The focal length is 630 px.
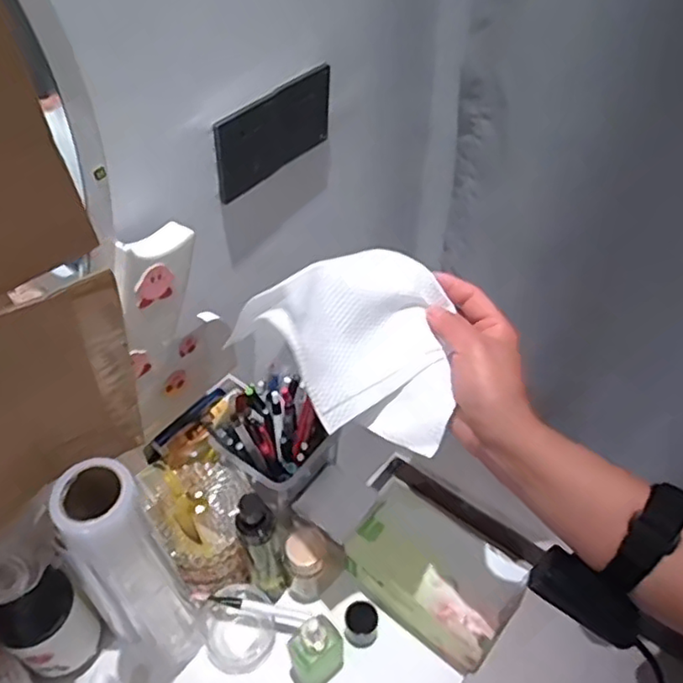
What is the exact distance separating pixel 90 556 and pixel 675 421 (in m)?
0.92

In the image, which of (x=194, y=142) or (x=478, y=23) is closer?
(x=194, y=142)

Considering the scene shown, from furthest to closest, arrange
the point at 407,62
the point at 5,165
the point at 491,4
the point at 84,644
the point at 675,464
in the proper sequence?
1. the point at 675,464
2. the point at 407,62
3. the point at 491,4
4. the point at 84,644
5. the point at 5,165

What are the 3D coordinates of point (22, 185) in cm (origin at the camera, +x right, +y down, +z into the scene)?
(-15.7, -7.7, 30.3)

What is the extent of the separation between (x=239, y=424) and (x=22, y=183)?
0.38 metres

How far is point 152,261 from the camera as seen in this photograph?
0.54 metres

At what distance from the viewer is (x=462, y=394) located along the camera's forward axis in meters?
0.44

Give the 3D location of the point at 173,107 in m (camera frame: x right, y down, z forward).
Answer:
(-0.163, -0.227, 0.603)

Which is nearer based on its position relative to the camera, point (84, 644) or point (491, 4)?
point (84, 644)

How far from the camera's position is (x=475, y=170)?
2.725 feet

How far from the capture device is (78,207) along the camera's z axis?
0.33 meters

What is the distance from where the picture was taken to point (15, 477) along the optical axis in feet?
1.62

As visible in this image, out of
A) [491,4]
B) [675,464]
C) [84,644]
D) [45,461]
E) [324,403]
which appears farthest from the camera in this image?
[675,464]

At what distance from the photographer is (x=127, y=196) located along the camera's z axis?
2.024 ft

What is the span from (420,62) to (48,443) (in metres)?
0.69

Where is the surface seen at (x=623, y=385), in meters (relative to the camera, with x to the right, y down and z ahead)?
(0.456, 0.071, 1.046)

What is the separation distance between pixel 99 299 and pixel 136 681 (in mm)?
445

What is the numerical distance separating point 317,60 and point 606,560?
58.3 cm

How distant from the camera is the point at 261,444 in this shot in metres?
0.67

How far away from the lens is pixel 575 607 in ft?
1.43

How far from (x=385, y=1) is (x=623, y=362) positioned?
25.46 inches

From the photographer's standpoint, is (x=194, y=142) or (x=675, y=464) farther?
(x=675, y=464)

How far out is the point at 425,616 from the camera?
2.014 feet
